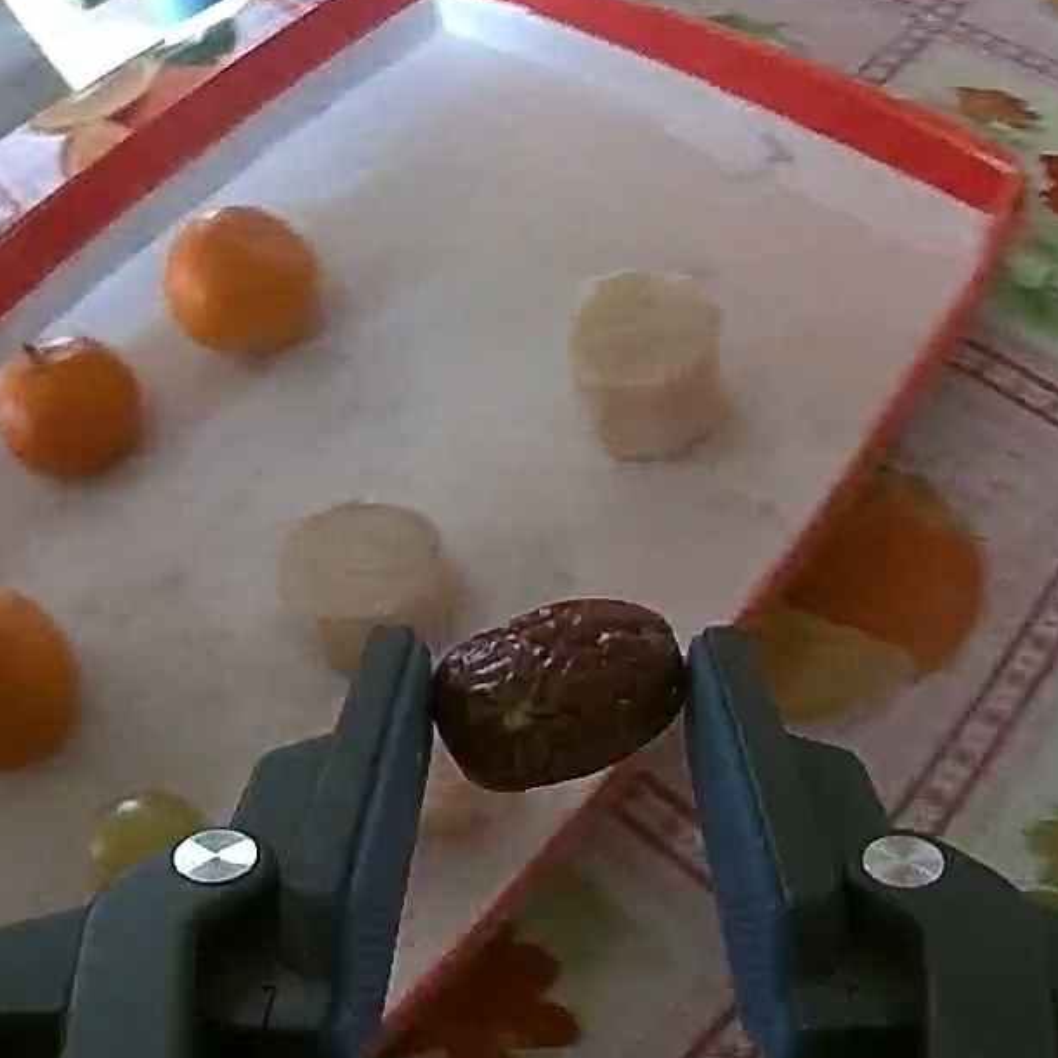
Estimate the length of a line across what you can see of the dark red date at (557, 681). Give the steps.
Real span ≈ 2.0 cm
Endpoints: (533, 611), (591, 776)
Apparent span = √((591 - 533)² + (776 - 611)²) = 175 px
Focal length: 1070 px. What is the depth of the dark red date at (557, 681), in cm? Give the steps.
Depth = focal length × real span / apparent span = 1070 × 2.0 / 175 = 12.2 cm
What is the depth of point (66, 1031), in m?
0.06
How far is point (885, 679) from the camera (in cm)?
18.2
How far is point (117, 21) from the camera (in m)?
1.93
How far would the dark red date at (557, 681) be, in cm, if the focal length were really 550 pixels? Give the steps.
Depth = focal length × real span / apparent span = 550 × 2.0 / 175 = 6.3 cm
